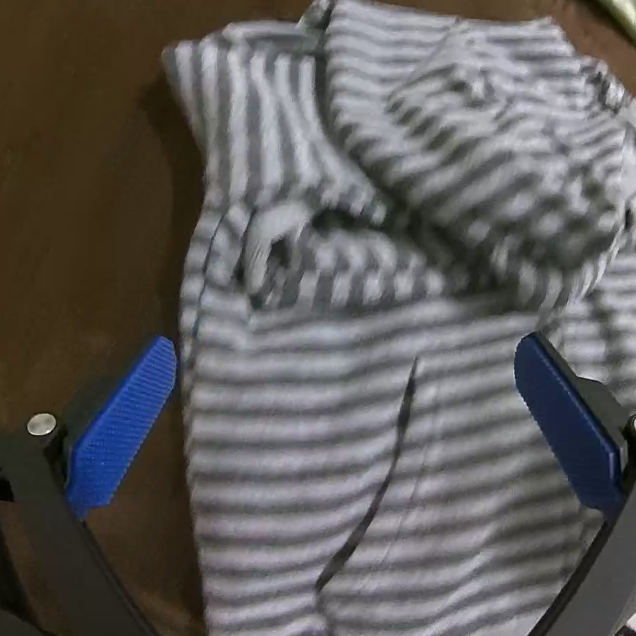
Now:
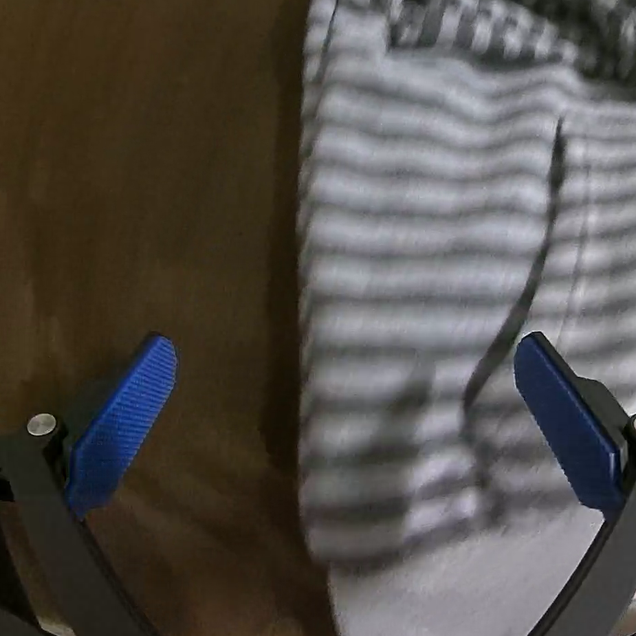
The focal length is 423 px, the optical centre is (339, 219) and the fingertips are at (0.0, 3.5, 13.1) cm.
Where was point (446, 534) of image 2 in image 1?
out of view
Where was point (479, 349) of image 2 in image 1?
[324, 559]
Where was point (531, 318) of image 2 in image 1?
[363, 540]
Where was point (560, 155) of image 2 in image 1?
[410, 396]
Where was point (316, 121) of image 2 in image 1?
[191, 406]
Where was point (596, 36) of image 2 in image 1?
[469, 256]
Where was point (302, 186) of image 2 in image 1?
[186, 453]
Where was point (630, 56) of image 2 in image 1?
[503, 276]
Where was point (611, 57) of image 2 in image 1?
[486, 272]
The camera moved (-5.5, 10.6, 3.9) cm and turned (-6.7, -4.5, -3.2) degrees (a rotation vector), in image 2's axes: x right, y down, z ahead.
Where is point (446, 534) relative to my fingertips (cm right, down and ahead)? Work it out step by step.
In image 1: out of view, so can't triangulate
Depth by eye ≈ 10.9 cm
Right of the camera ≈ 3.6 cm
Down from the camera ≈ 10.6 cm
From the fingertips = (right, down, depth) - fingertips = (3.6, 10.6, 10.9) - (0.0, 3.5, 13.1) = (3.6, 7.1, -2.2) cm
Is that point where the fingertips would close? no
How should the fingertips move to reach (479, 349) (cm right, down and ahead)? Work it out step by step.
In image 1: (324, 559)
Lens distortion: too large to triangulate
Depth by eye ≈ 13.8 cm
Right of the camera ≈ 4.9 cm
Down from the camera ≈ 4.6 cm
From the fingertips = (right, down, depth) - fingertips = (4.9, 4.6, 13.8) - (0.0, 3.5, 13.1) = (4.9, 1.1, 0.7) cm
Is that point where the fingertips would close? maybe
